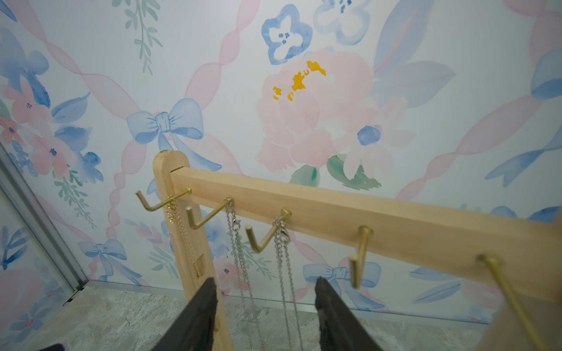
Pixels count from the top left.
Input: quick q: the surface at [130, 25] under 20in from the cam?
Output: yes
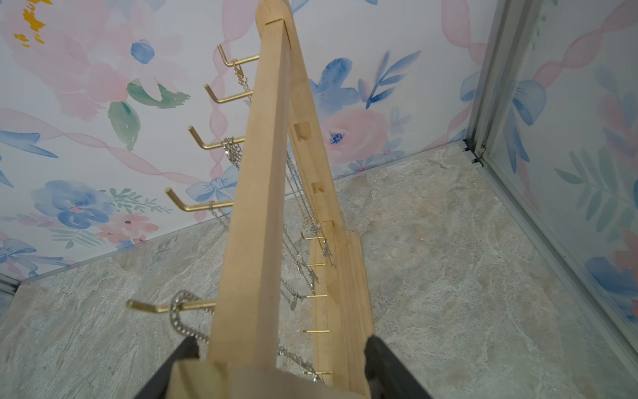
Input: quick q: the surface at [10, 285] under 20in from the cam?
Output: no
